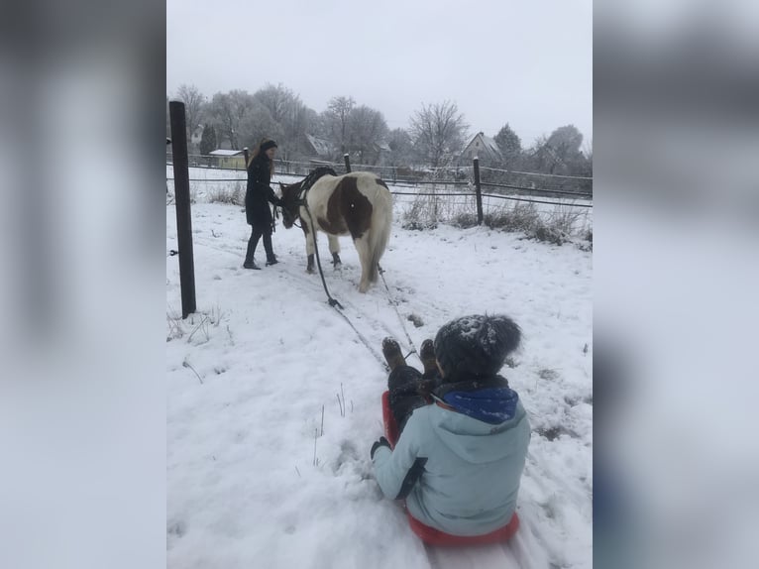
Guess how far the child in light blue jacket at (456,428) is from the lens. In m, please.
1.473 metres

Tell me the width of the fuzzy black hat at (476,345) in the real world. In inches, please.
11.0 inches

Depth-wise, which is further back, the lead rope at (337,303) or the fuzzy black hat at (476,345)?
the lead rope

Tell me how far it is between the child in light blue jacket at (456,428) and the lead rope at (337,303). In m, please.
1.821 metres

